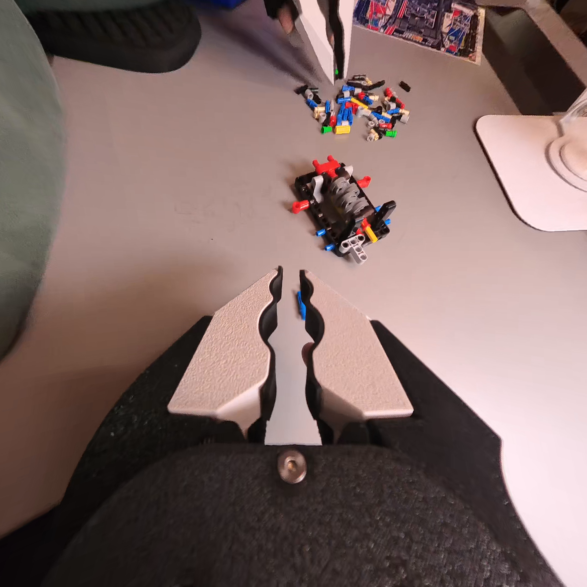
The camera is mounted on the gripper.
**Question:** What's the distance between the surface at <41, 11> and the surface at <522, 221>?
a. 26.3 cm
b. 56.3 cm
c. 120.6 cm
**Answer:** b

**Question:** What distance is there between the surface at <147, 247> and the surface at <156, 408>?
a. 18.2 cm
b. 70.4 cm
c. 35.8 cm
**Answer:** a

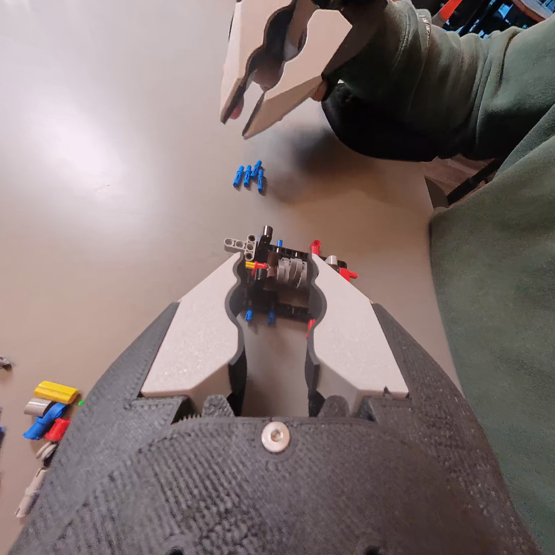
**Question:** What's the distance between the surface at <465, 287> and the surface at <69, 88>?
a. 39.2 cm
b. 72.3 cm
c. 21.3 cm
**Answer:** a

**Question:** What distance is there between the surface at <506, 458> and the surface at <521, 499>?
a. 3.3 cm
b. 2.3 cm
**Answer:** b

